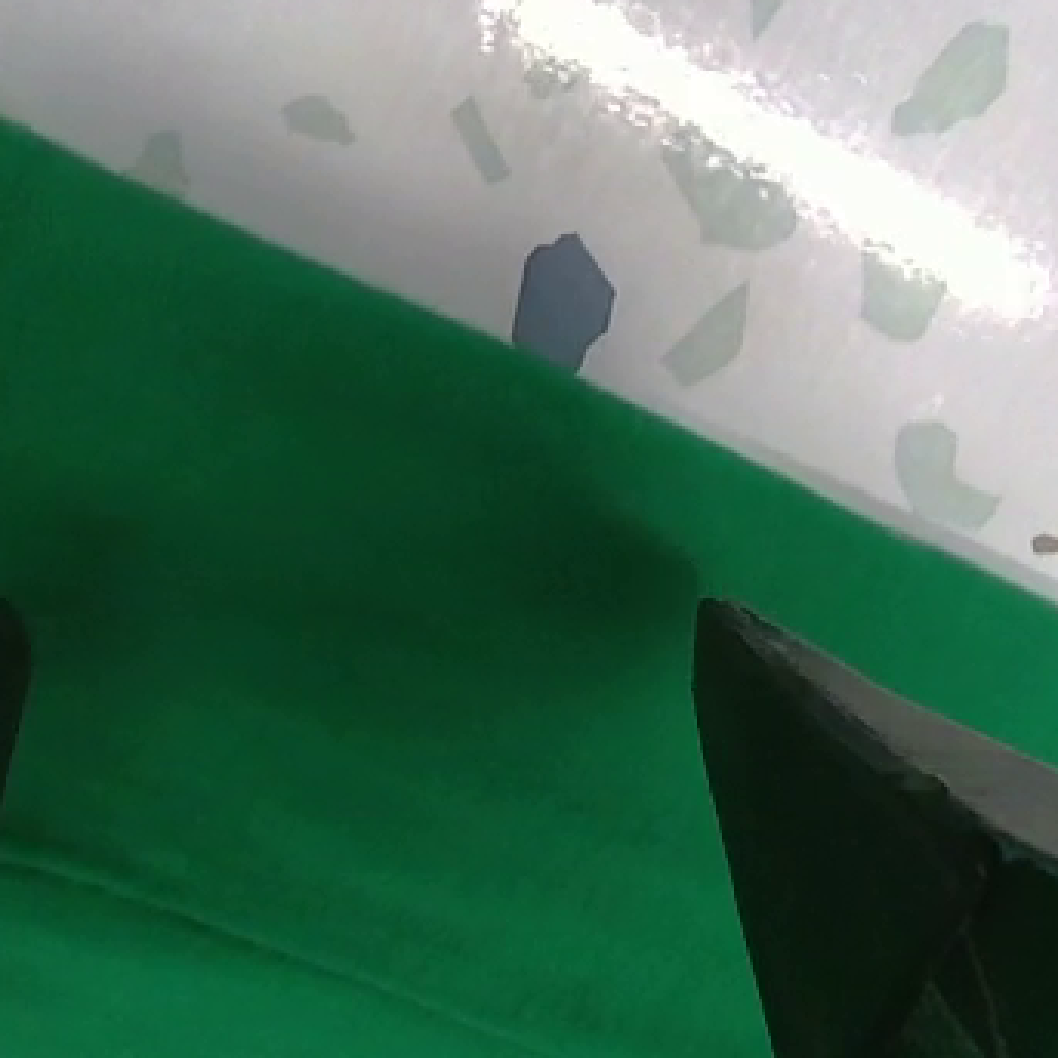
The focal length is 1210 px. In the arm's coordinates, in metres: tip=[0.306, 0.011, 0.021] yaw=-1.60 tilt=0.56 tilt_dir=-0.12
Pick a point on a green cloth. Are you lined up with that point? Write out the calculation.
Green cloth: at (356, 871)
Spot straight below the gripper: (353, 599)
Gap right in the image ≈ 0.000 m
Gap up in the image ≈ -0.042 m
Image right, in the arm's axes = (cos(yaw), sin(yaw)) = (cos(-1.60), sin(-1.60)) = (-0.029, -1.000)
Image up, in the arm's axes = (-sin(yaw), cos(yaw)) = (1.000, -0.029)
Move = gap right · image right + gap up · image up = 0.000 · (-0.029, -1.000) + (-0.042) · (1.000, -0.029) = (-0.042, 0.001) m
New position = tip + move = (0.306, 0.011) + (-0.042, 0.001) = (0.264, 0.012) m
Distance to move = √((-0.042)² + 0.001²) = 0.042 m
Lined up (within 0.02 m)? 0.042 ≥ 0.02, so no
